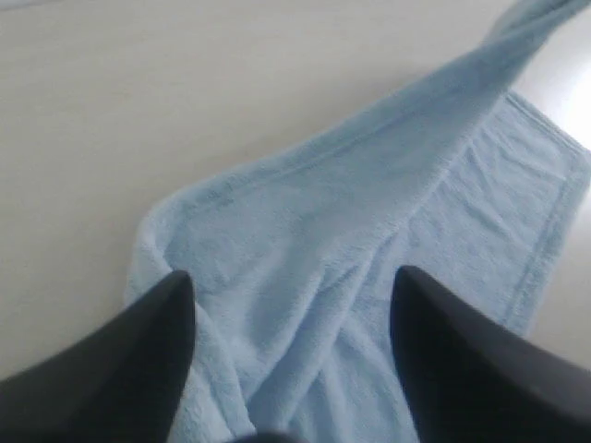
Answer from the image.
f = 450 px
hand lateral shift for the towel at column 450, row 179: right 14.2 cm
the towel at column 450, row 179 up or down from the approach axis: down
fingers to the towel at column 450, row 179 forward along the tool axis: 30.0 cm
